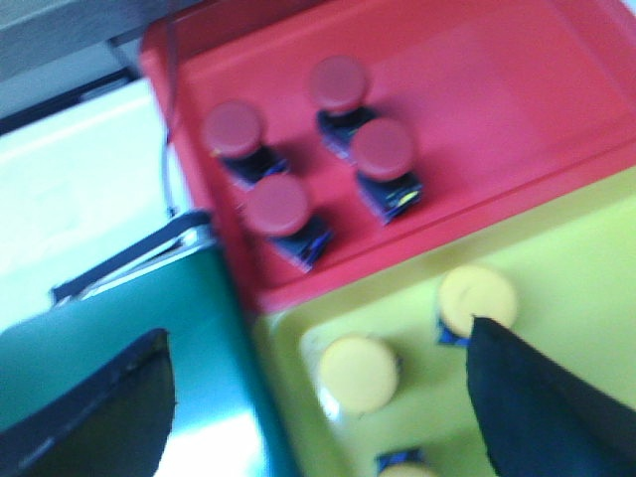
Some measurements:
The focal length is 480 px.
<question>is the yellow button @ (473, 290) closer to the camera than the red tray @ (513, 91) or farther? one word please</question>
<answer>Closer</answer>
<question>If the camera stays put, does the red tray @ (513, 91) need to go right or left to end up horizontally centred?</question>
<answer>Left</answer>
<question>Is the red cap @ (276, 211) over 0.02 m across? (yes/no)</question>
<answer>Yes</answer>
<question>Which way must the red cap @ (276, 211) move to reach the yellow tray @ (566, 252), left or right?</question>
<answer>Right</answer>
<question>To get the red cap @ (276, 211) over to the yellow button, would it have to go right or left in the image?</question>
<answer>Right</answer>
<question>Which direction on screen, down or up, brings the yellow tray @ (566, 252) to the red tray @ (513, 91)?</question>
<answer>Up</answer>
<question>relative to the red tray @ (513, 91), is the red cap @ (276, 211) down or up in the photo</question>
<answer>Down</answer>
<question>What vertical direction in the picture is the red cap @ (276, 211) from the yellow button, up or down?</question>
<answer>Up</answer>
